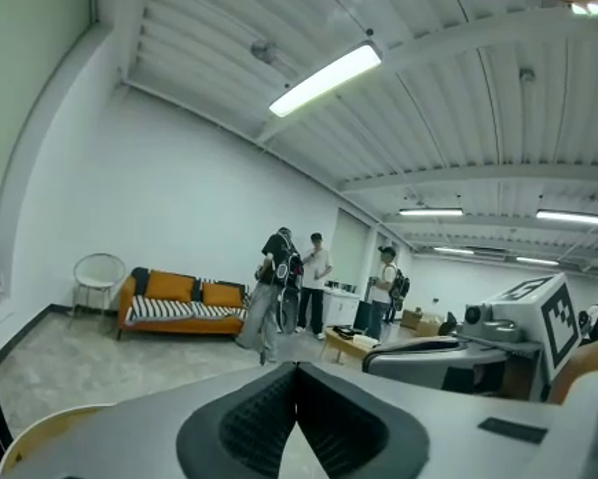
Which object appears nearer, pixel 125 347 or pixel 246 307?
pixel 125 347

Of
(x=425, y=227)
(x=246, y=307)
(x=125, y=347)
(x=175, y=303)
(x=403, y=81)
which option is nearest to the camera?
(x=125, y=347)

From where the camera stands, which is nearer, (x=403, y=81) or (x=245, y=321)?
(x=403, y=81)

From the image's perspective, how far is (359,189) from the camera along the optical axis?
12.273 feet

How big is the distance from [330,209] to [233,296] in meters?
2.571

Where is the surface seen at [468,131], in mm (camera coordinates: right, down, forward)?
(1898, -1257, 1857)

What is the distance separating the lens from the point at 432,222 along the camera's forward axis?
4.180 metres

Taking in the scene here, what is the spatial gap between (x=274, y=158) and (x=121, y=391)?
135.05 inches

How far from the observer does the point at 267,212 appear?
322.6cm

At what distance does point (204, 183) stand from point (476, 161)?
367.1 cm

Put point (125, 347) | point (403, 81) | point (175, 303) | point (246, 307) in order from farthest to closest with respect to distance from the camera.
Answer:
point (246, 307) > point (175, 303) > point (403, 81) > point (125, 347)

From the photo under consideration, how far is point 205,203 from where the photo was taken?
2.629 m

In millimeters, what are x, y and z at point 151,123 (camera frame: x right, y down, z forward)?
(-1835, -1511, 2134)

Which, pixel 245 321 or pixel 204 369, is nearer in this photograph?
pixel 204 369

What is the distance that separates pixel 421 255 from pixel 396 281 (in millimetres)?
3792

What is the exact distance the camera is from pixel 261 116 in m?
2.645

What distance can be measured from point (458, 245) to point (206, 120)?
6.230m

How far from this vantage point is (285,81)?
1.992 meters

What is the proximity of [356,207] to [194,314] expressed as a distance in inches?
157.66

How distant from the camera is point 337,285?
14.613 feet

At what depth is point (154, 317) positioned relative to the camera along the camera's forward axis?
1.621 meters

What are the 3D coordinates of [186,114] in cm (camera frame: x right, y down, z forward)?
(-150.8, -172.1, 241.5)

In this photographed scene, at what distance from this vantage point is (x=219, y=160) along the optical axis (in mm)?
2738
